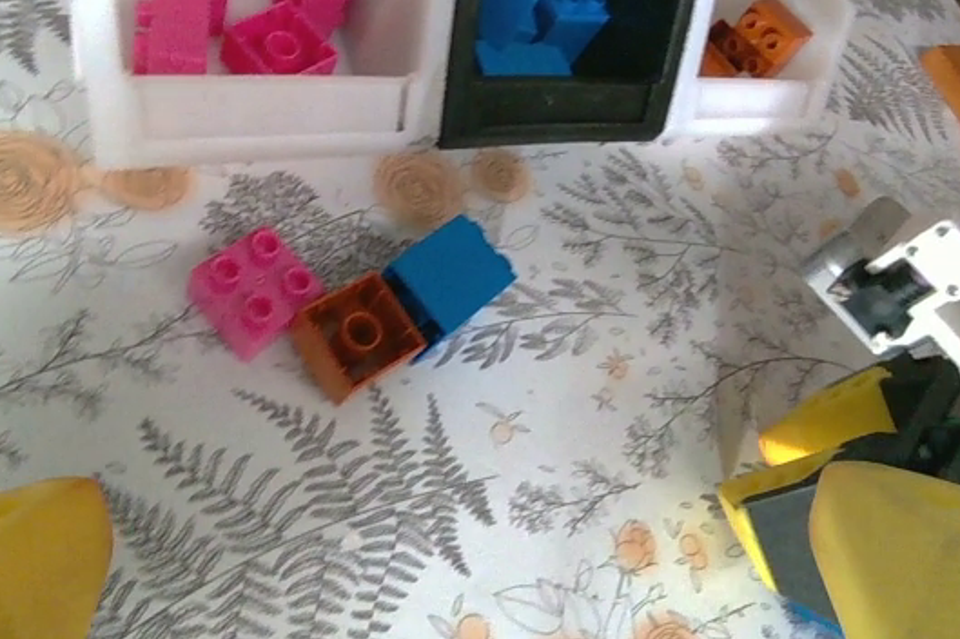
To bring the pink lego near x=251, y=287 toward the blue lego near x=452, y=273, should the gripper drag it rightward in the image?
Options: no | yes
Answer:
yes
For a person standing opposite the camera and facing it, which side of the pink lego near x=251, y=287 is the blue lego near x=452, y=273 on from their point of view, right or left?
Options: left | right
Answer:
left
